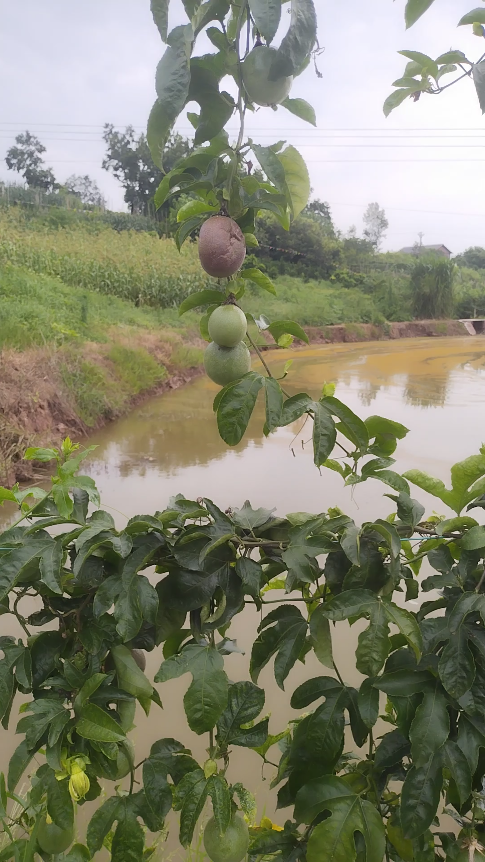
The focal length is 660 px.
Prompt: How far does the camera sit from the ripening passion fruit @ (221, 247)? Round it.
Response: Estimated at 66 cm.

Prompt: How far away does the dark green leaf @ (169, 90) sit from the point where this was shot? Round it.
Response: Roughly 64 cm from the viewpoint.

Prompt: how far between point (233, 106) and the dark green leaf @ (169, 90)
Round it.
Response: ~7 cm

